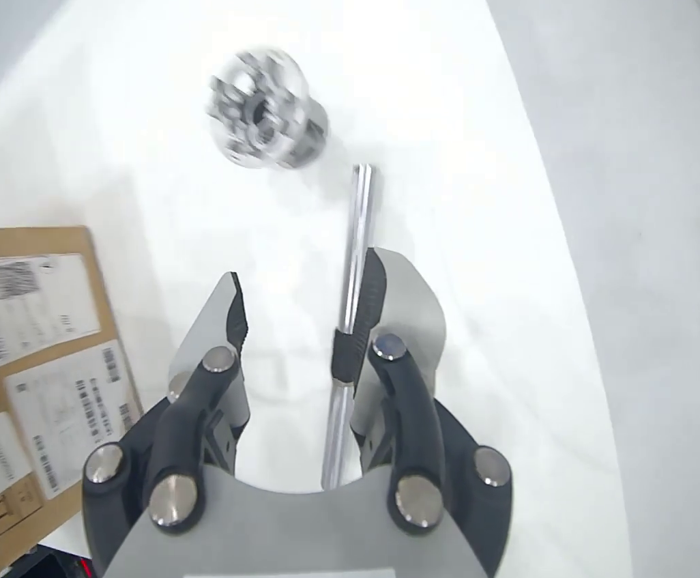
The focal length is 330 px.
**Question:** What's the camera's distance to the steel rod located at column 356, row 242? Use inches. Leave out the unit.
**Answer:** 8.5

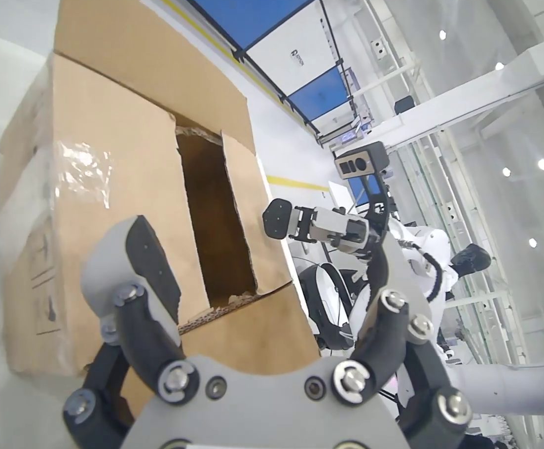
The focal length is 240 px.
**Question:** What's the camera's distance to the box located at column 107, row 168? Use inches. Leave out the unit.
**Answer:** 6.8

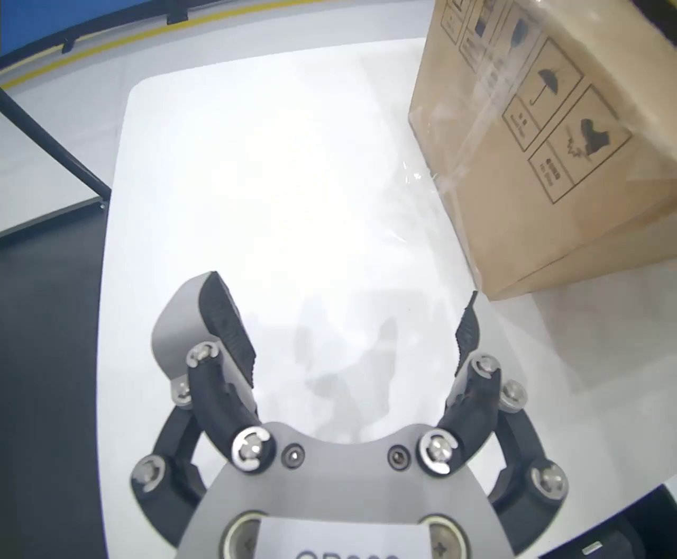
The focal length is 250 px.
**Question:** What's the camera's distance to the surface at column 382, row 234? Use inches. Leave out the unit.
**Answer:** 9.8

